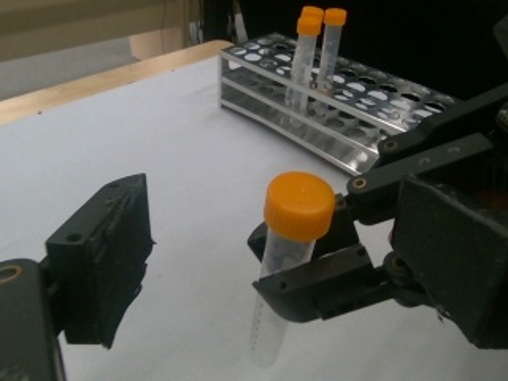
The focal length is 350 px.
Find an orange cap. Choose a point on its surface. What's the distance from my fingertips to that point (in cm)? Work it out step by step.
Where the fingertips would meet: pixel (266, 196), depth ≈ 11.2 cm
Orange cap: pixel (300, 194), depth ≈ 10.3 cm
Forward = object depth - fingertip depth = 10.3 - 11.2 = -0.9 cm
Right of the fingertips ≈ 0.9 cm
Down from the fingertips ≈ -0.1 cm
Straight-line distance = √(forward² + right² + down²) = √((-0.9)² + 0.9² + (-0.1)²) = 1.3 cm
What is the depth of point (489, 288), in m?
0.060
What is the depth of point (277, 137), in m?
0.395
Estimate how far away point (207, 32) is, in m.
1.497
